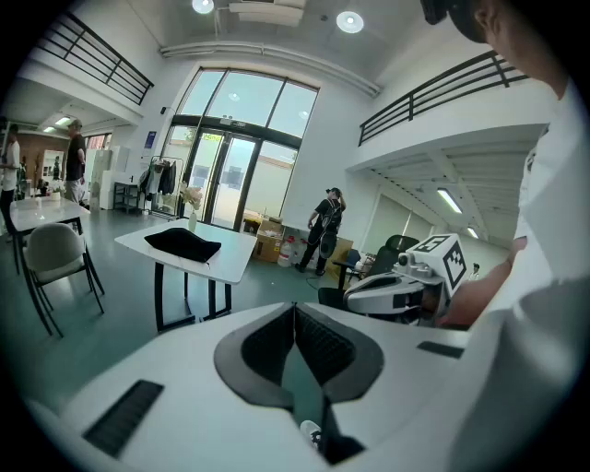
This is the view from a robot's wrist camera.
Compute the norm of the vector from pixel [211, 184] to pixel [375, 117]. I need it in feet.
13.9 feet
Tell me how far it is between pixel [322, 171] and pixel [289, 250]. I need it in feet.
6.8 feet
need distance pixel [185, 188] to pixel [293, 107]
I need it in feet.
12.4 feet
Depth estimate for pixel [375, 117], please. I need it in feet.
7.8 feet
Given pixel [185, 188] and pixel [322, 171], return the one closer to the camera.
pixel [185, 188]
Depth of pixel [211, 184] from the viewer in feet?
10.0 feet
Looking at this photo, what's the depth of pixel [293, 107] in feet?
9.5 feet
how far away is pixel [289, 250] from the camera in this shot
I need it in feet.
8.8 feet
